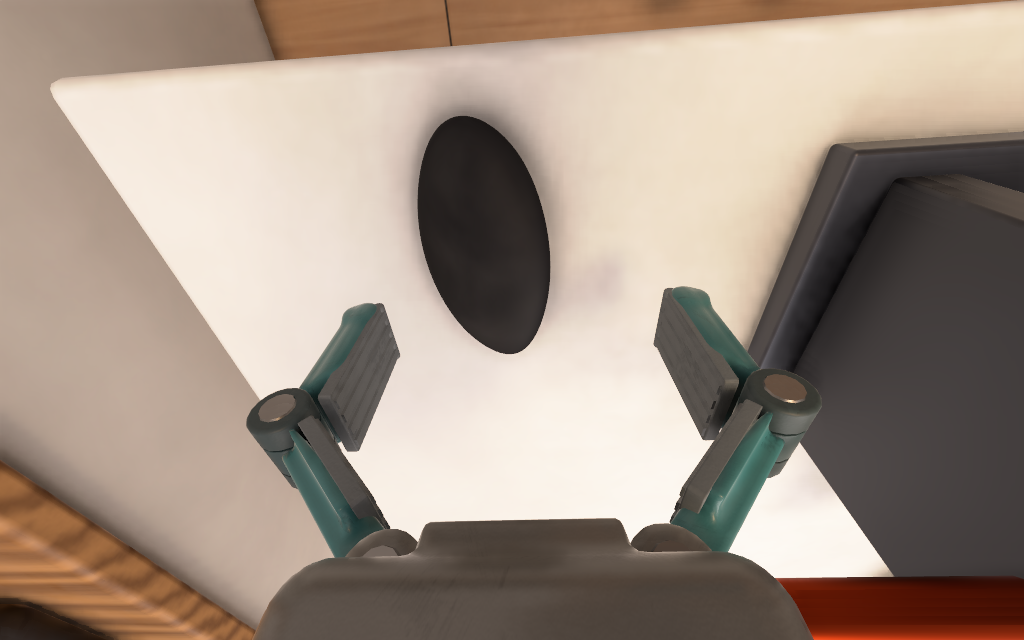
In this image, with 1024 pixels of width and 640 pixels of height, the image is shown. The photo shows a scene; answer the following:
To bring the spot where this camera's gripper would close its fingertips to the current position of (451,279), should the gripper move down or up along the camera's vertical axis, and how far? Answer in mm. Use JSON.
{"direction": "up", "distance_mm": 19}

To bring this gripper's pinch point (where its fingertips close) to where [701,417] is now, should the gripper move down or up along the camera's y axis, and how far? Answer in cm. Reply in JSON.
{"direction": "down", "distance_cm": 2.6}

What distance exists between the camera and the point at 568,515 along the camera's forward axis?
12.78 inches

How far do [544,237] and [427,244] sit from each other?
0.169ft

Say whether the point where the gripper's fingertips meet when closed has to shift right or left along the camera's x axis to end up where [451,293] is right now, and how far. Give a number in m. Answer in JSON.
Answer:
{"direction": "left", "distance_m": 0.031}

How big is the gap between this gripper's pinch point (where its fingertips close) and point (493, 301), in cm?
3.0

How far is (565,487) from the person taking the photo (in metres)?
0.298

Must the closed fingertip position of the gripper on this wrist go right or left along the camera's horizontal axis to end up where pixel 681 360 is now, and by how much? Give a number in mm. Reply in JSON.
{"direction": "right", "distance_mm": 49}

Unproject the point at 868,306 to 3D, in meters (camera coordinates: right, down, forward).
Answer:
(0.146, -0.006, 0.153)

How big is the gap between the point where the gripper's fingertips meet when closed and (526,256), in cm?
2.9

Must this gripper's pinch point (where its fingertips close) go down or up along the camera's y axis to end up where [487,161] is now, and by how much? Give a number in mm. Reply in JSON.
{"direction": "up", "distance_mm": 57}

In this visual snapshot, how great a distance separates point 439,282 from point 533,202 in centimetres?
5.8

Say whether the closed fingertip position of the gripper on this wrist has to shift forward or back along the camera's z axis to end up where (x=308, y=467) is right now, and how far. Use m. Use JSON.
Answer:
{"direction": "back", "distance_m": 0.051}

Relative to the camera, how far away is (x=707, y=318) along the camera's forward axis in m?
0.110

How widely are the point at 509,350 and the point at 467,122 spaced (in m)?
0.101

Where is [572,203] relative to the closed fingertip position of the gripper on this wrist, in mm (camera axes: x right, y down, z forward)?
(22, -51, 27)

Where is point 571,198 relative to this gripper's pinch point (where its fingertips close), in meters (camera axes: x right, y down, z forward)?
(0.022, -0.053, 0.025)

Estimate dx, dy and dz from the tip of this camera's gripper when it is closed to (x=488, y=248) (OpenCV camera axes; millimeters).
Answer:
(-13, -29, 12)

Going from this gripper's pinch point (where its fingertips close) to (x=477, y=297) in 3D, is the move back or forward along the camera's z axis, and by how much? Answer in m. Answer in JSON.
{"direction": "forward", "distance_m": 0.028}

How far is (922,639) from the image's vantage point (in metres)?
0.077
